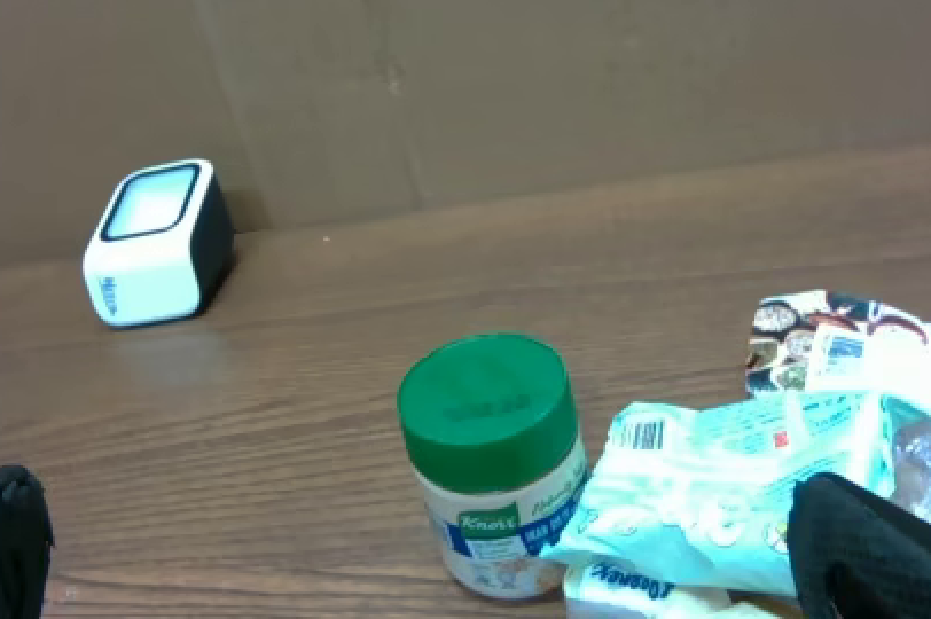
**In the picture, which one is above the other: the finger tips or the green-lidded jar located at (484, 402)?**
the green-lidded jar located at (484, 402)

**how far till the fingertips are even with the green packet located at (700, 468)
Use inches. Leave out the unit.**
5.1

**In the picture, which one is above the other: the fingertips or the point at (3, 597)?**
the fingertips

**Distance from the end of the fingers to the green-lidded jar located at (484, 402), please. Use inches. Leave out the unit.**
7.0

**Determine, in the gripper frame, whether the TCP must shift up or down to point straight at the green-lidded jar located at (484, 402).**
down

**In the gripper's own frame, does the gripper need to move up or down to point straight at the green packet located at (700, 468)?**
down

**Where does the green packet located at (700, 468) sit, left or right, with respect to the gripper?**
right

